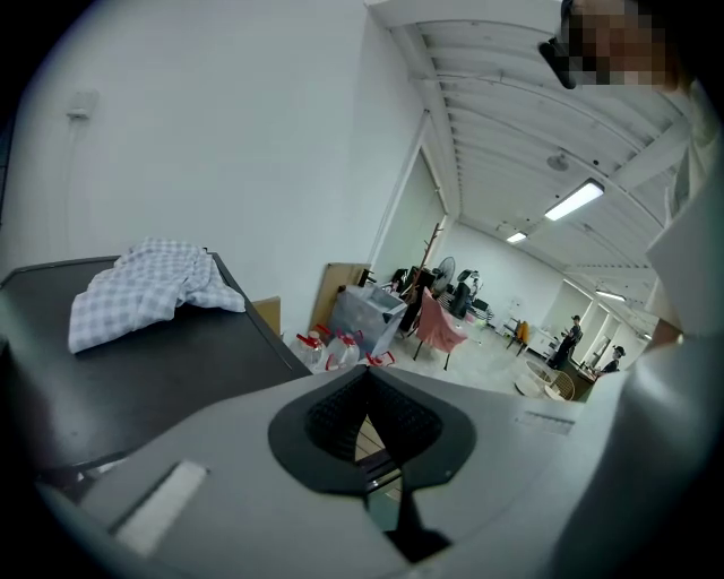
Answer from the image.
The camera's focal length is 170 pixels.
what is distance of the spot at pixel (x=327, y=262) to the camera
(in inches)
47.5
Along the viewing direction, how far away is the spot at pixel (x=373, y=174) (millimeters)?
1139
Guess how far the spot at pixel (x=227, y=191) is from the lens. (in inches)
20.0
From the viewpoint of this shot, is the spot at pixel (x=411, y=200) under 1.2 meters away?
No.
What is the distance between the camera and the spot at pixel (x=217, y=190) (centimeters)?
47.4
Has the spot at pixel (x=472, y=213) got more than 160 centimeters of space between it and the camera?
Yes.
